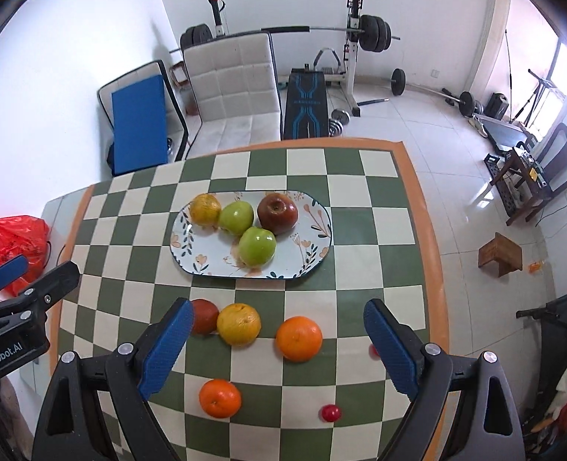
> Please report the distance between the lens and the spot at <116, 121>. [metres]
0.806 m
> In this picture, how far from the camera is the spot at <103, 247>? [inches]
16.5 in
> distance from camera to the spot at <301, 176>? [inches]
17.9 in
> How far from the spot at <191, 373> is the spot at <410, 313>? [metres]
0.375 m
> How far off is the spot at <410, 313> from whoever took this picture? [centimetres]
32.4 cm
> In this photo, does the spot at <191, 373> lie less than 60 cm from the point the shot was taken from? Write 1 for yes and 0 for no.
1
